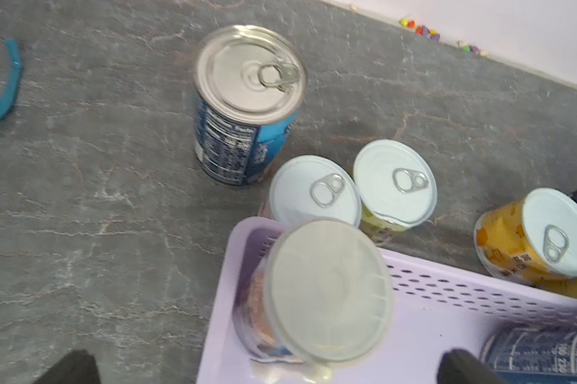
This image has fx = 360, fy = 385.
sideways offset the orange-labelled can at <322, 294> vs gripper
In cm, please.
right by 2.9

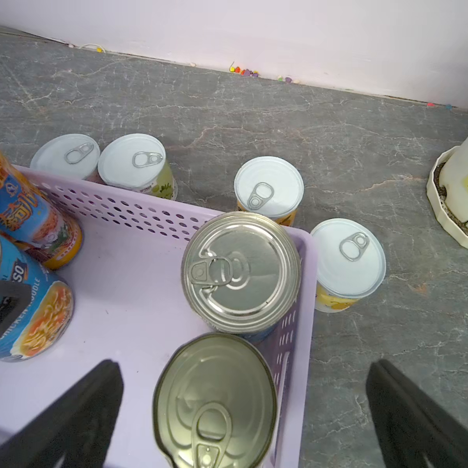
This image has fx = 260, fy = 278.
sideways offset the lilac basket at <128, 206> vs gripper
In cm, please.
left by 11.8

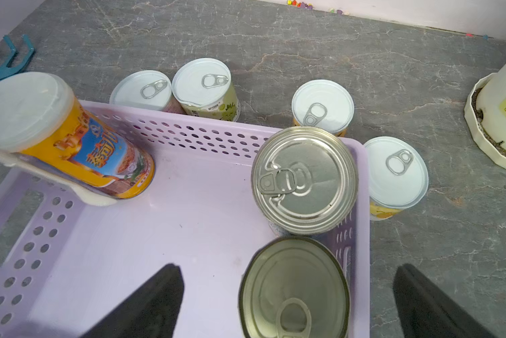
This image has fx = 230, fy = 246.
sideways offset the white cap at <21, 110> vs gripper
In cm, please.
left by 19.9

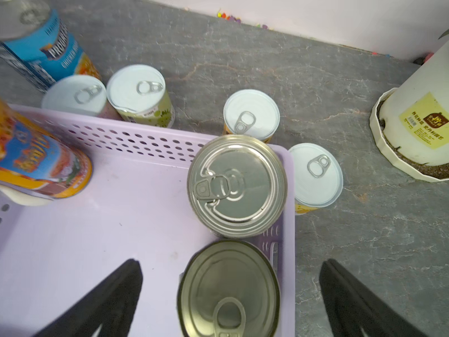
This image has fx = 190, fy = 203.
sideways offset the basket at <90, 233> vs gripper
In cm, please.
left by 17.6

